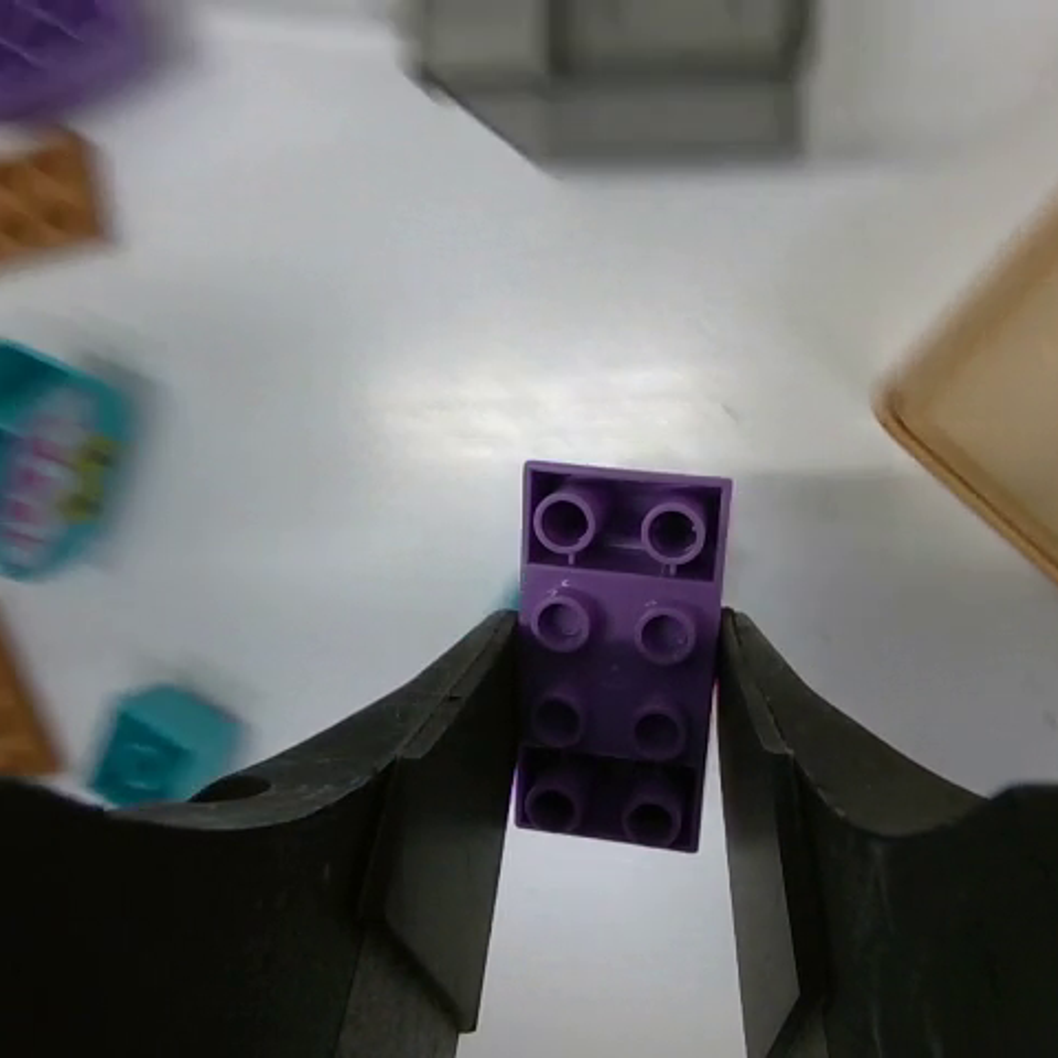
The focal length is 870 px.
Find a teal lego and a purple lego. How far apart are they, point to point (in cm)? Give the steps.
Teal lego: at (31, 430), depth ≈ 22.7 cm
Purple lego: at (624, 545), depth ≈ 13.8 cm
Difference in the image plane ≈ 16.3 cm
Depth difference = 22.7 - 13.8 = 8.9 cm
Total distance = √(difference in the image plane² + depth difference²) = √(16.3² + 8.9²) = 18.6 cm
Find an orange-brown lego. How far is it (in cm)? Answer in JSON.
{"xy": [7, 210], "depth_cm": 25.8}
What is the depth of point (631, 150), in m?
0.219
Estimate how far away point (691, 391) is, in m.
0.230
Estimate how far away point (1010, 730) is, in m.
0.221
